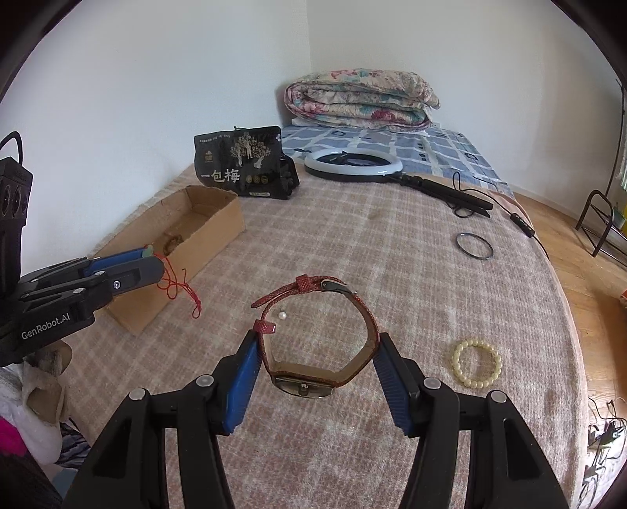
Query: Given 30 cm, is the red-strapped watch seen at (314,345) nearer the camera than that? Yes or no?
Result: Yes
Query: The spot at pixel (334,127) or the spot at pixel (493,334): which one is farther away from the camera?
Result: The spot at pixel (334,127)
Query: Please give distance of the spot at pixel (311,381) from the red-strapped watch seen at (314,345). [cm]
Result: Roughly 14.0 cm
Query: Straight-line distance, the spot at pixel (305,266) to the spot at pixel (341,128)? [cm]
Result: Roughly 97.2 cm
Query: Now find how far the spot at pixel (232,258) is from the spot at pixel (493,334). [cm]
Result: Roughly 36.3 cm
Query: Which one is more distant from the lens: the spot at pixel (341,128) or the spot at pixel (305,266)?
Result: The spot at pixel (341,128)
